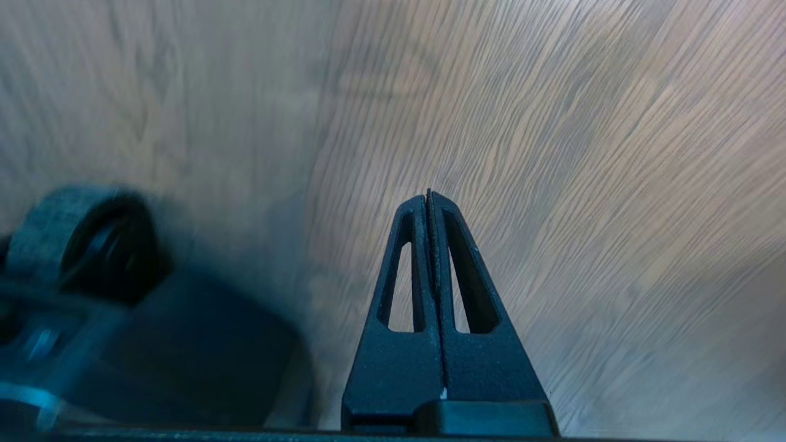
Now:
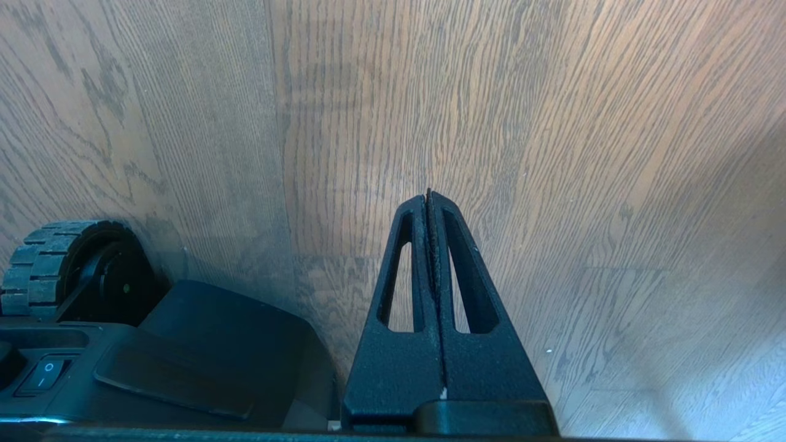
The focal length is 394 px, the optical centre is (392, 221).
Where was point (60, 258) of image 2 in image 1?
[73, 224]
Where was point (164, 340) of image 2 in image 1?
[161, 331]
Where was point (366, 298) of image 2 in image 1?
[361, 314]
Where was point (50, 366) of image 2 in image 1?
[46, 335]
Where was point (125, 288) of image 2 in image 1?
[128, 266]
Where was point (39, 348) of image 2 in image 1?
[38, 314]
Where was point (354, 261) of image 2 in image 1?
[357, 278]
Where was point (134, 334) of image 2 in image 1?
[130, 317]
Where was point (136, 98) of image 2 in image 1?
[182, 83]
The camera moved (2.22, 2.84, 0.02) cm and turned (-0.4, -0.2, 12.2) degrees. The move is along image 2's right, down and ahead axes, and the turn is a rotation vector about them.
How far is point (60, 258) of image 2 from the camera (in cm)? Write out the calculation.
In image 1: (73, 224)
Lens distortion: small
Without the rotation = (73, 224) rotated by (0.4, 0.2, -12.2) degrees = (83, 288)
Disparity in y = 288 - 258 = 30 px
Pixels from centre = 288 - 221 = 67 px
Depth = (focal length × move down - pixels from centre × move ahead) / disparity = (394 × 2.84 - 67 × 0.02) / 30 = (1118.96 - 1.34) / 30 = 1117.62 / 30 = 37.3 cm
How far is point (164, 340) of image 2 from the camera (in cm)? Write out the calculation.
In image 1: (161, 331)
Lens distortion: small
Without the rotation = (161, 331) rotated by (0.4, 0.2, -12.2) degrees = (191, 374)
Disparity in y = 374 - 340 = 34 px
Pixels from centre = 374 - 221 = 153 px
Depth = (focal length × move down - pixels from centre × move ahead) / disparity = (394 × 2.84 - 153 × 0.02) / 34 = (1118.96 - 3.06) / 34 = 1115.9 / 34 = 32.8 cm
